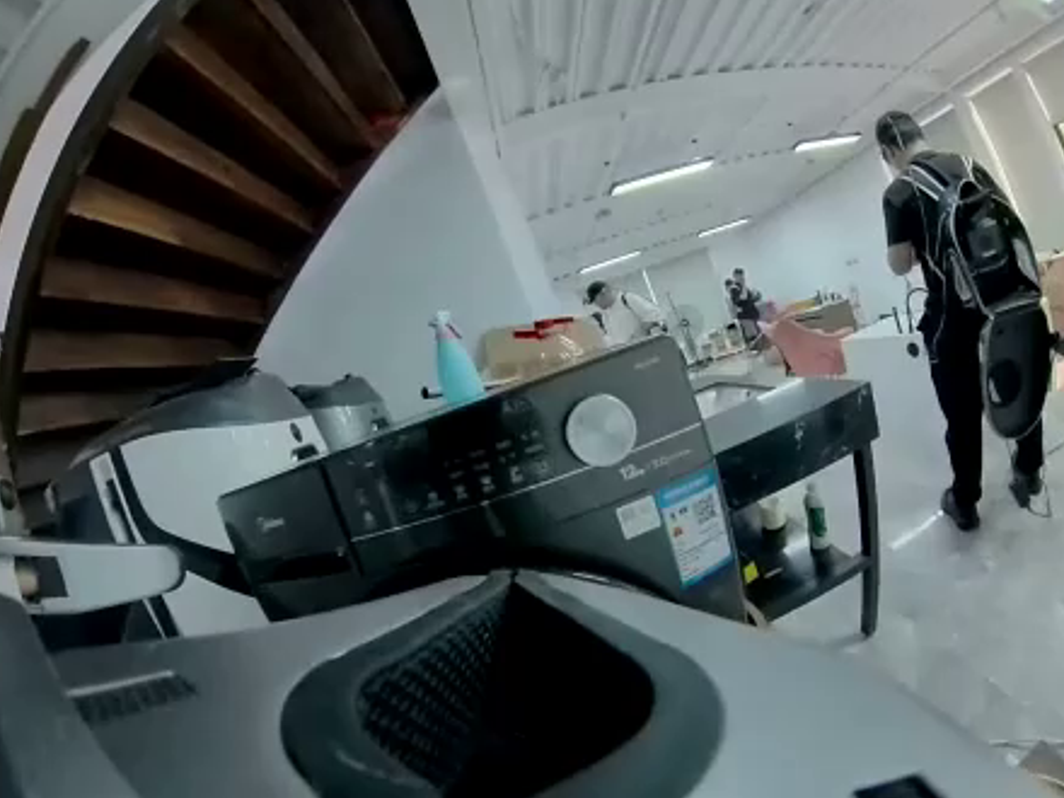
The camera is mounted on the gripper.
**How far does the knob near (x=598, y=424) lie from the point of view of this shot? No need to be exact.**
The camera is 32 centimetres from the knob near (x=598, y=424).

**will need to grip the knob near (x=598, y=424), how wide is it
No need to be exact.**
That'd be about 7 centimetres.

